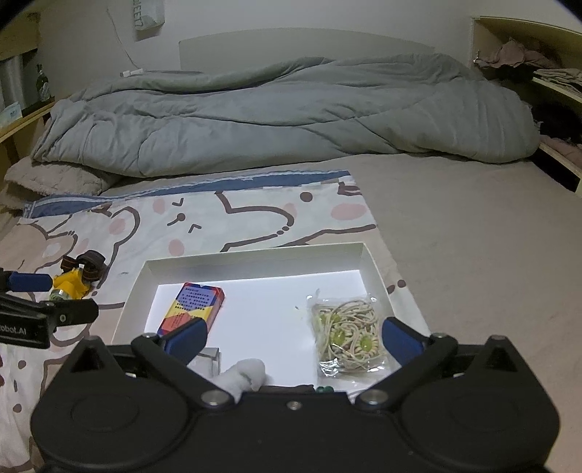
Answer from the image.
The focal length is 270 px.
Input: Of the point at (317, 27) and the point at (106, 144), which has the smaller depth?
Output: The point at (106, 144)
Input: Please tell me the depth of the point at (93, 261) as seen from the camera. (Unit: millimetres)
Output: About 362mm
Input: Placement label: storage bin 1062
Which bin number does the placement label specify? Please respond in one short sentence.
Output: The placement label specifies bin number 1062.
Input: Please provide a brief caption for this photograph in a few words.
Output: Robot gripper above a bed
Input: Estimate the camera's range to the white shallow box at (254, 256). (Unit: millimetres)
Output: About 360mm
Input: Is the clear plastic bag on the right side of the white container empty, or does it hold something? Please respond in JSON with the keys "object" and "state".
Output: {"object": "clear plastic bag", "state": "holds something"}
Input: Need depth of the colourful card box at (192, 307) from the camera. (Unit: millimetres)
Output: About 319mm
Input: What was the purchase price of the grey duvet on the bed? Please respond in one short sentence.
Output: The purchase price of the duvet cannot be determined from the photo.
